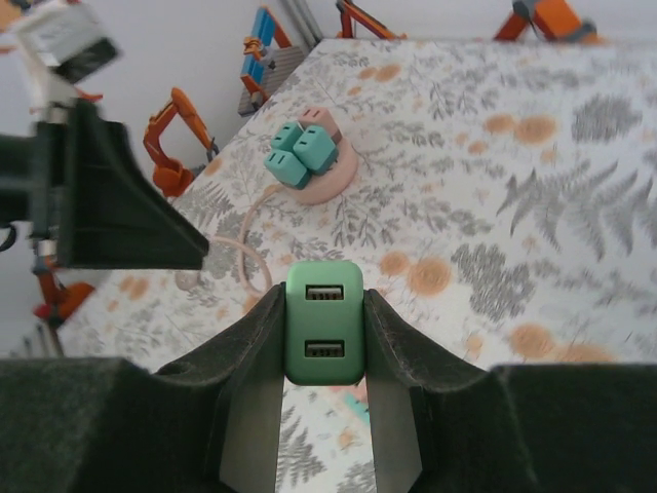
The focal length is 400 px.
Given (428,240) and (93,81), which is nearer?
(428,240)

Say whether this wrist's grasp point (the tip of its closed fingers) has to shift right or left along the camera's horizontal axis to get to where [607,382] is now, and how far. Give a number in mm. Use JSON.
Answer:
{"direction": "right", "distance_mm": 25}

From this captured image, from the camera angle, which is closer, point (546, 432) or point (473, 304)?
point (546, 432)

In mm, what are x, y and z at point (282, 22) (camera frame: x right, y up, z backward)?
(-93, 436, -784)

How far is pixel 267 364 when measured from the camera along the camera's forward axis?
7.8cm

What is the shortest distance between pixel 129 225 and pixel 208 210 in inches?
15.27

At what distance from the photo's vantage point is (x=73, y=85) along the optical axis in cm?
25.9

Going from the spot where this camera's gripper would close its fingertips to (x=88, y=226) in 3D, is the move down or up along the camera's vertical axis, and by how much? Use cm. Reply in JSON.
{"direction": "up", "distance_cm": 3.1}

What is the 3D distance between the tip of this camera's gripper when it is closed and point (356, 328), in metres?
0.048

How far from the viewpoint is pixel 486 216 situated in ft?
1.289

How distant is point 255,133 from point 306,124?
0.753 ft

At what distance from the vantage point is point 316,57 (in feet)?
2.449

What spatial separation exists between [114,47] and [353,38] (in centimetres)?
56.8

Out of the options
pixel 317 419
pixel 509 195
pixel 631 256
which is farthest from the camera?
pixel 509 195

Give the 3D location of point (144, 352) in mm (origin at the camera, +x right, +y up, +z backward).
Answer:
(-244, -141, -525)

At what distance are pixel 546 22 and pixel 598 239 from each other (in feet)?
1.038

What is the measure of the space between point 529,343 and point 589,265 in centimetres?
8.1

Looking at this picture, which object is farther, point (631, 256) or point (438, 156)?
point (438, 156)

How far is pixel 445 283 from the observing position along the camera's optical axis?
0.374m

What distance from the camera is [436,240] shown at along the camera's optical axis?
1.326 feet

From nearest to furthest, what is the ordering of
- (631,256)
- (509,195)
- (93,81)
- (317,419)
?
(631,256) → (317,419) → (509,195) → (93,81)

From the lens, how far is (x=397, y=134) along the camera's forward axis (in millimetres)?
521

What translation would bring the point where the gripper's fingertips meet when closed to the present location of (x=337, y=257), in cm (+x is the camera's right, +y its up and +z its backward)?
(0.9, 0.5, -30.6)

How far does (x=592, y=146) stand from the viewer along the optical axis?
0.378 metres

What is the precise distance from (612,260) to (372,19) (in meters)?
0.563

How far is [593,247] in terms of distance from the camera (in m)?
0.329

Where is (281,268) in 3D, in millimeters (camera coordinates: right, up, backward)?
(-59, -29, -488)
